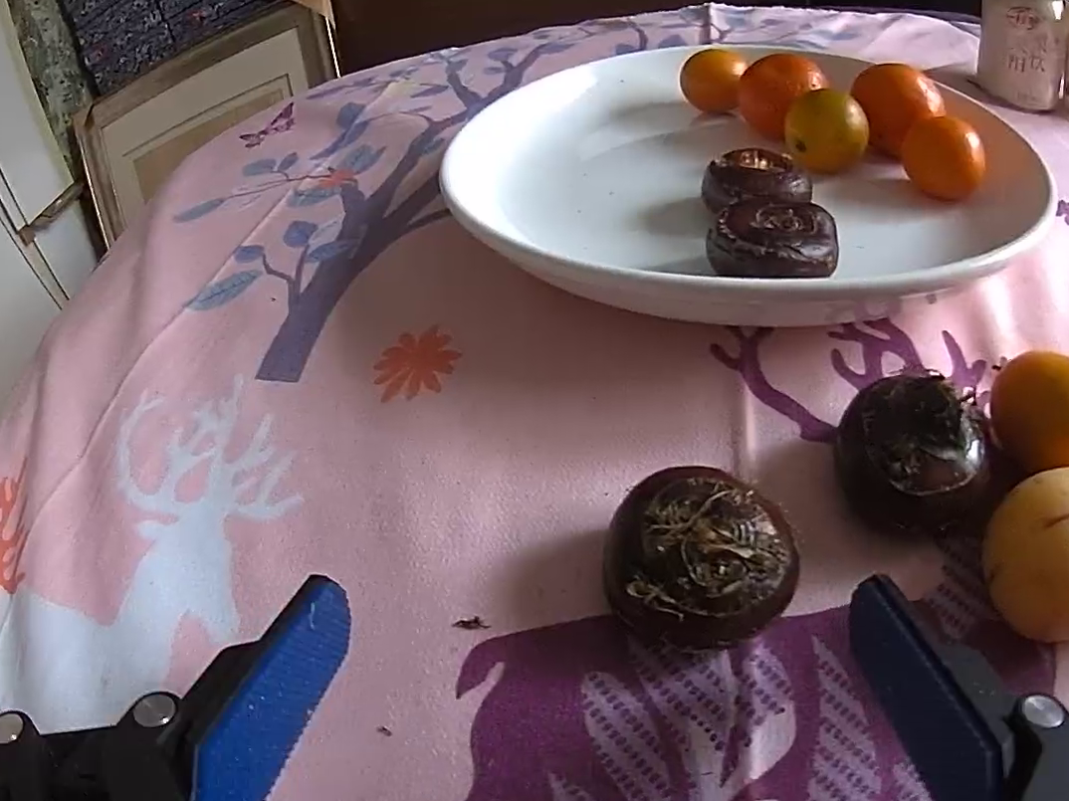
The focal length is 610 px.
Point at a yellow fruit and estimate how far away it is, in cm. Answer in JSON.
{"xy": [1060, 553], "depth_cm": 9.7}
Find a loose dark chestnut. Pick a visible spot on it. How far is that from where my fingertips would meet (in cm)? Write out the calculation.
Where the fingertips would meet: at (595, 572), depth: about 13.1 cm
Loose dark chestnut: at (699, 558), depth: about 11.6 cm
Forward = object depth - fingertip depth = 11.6 - 13.1 = -1.5 cm
Right of the fingertips: about 2.0 cm
Down from the fingertips: about -0.6 cm
Total distance = sqrt(forward^2 + right^2 + down^2) = sqrt((-1.5)^2 + 2.0^2 + (-0.6)^2) = 2.6 cm
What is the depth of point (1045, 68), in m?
0.276
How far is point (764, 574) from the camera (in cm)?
11.6
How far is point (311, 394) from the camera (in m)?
0.202
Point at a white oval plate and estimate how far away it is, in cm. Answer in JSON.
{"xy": [564, 195], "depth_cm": 25.1}
